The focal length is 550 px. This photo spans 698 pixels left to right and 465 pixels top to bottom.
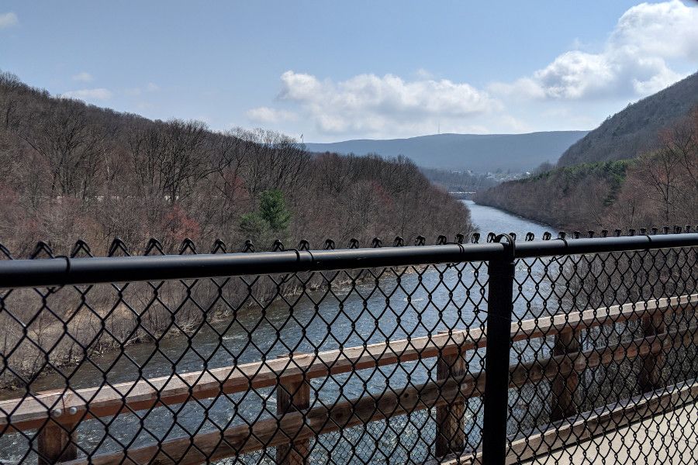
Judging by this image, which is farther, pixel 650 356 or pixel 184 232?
pixel 184 232

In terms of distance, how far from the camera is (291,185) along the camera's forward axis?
58156 mm

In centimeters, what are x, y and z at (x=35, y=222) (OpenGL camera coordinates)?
(-1789, 60, -3114)

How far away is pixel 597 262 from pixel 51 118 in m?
47.3

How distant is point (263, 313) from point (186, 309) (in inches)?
911

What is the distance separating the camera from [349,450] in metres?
8.41

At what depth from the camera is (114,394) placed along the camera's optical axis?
2676 millimetres

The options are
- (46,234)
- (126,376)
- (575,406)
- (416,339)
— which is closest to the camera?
(416,339)

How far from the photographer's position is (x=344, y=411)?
135 inches

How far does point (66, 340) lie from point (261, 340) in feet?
21.7

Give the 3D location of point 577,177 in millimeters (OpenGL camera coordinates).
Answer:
(33297, 8084, -79625)

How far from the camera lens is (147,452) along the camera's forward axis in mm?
2795

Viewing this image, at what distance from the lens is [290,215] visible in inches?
1699

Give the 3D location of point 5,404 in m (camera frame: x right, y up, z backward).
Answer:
(-1.51, -0.76, -2.40)

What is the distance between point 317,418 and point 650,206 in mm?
39896

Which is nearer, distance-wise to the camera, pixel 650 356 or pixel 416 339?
pixel 416 339

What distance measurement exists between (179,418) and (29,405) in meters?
12.4

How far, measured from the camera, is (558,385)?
4.25 meters

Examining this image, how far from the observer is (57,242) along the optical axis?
97.5ft

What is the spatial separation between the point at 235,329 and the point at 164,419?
28.2 ft

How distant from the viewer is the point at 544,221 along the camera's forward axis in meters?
72.9

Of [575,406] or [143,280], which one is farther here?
[575,406]

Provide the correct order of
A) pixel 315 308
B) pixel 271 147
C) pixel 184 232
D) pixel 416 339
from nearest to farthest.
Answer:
pixel 315 308, pixel 416 339, pixel 184 232, pixel 271 147
